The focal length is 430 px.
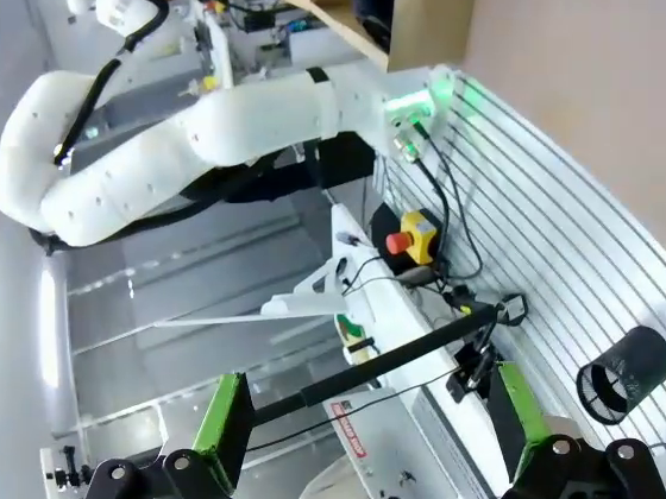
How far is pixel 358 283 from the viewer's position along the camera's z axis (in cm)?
101.1

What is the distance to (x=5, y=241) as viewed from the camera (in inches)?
96.82

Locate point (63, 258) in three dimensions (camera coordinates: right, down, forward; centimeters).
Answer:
(-239.7, 5.4, 334.1)

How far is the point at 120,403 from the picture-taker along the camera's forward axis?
258.3 cm

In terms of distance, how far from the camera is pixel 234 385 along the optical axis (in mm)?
136

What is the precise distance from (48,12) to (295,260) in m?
4.398

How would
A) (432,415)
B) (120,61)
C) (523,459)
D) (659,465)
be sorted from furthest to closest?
(432,415) → (120,61) → (659,465) → (523,459)

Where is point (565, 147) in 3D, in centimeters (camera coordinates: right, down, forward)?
(18.5, -8.3, 30.7)

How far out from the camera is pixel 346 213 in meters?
0.989

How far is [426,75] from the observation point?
0.656m

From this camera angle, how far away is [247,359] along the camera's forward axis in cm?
288.6

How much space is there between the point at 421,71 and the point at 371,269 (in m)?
0.425

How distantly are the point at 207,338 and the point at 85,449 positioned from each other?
3.947ft

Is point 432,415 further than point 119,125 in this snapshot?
No

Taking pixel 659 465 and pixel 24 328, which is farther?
pixel 24 328

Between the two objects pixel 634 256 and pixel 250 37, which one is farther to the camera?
pixel 250 37

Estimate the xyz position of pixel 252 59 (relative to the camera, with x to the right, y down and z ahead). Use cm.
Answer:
(-43.4, -102.3, 215.8)

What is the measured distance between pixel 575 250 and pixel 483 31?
31.2cm

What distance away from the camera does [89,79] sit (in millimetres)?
641

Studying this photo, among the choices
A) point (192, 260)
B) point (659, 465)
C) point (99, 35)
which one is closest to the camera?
point (659, 465)

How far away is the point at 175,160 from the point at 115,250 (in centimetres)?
337.5

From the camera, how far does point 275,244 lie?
367.7 cm

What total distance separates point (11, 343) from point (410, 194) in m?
2.619
